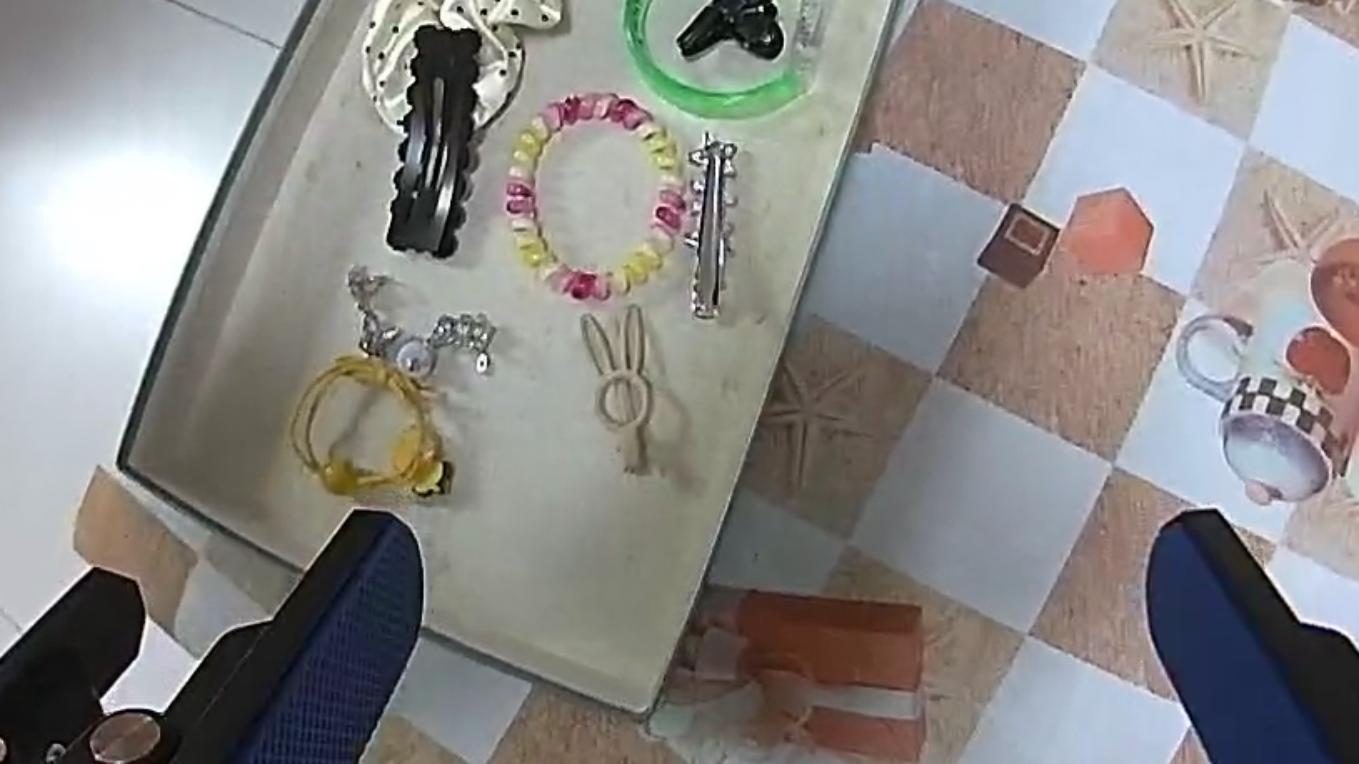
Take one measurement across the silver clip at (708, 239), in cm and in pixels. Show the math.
Actual span ≈ 6.2 cm
Edge pixels: (704, 319), (714, 138)
Apparent span = √((714 - 704)² + (319 - 138)²) = 181 px
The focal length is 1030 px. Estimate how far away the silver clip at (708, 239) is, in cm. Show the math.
Depth = focal length · actual span / apparent span = 1030 · 6.2 / 181 = 35.3 cm
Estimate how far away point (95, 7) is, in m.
1.094
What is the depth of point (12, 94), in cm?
107.1
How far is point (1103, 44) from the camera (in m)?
0.365
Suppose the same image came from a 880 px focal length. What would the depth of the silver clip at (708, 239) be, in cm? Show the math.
Depth = focal length · actual span / apparent span = 880 · 6.2 / 181 = 30.1 cm
